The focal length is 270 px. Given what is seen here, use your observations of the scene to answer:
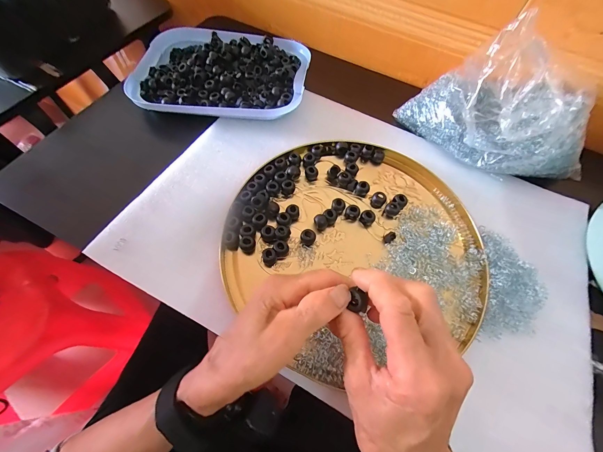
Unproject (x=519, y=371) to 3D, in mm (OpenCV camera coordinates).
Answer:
(213, 142, 263)

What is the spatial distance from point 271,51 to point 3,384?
2.311 feet

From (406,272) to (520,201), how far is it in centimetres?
22.2

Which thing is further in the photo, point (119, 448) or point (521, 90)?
point (521, 90)

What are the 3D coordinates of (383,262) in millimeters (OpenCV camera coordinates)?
(93, 42, 308)

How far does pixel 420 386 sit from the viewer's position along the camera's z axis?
5.64 inches

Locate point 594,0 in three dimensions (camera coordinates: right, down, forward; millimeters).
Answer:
(321, -248, 296)

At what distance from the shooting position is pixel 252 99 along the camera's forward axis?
1.278 ft

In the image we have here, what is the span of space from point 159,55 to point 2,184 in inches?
10.54

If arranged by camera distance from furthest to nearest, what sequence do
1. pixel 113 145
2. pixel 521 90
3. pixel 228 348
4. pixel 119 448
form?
1. pixel 113 145
2. pixel 521 90
3. pixel 119 448
4. pixel 228 348

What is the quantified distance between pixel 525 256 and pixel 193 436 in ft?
1.332

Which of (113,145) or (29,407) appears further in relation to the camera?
(29,407)

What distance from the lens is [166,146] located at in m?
0.442

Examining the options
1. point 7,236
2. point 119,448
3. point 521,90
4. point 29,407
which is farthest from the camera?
point 29,407

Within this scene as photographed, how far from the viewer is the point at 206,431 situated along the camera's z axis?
0.678 feet

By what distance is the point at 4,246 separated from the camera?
0.661 metres

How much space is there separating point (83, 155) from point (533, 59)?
0.547 m

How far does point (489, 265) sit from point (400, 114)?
0.247m

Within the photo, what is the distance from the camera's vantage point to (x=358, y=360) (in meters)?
0.180

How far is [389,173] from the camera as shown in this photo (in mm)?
366

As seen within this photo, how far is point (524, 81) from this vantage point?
0.293 meters

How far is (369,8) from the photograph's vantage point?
16.19 inches

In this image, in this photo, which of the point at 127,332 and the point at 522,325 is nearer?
the point at 522,325
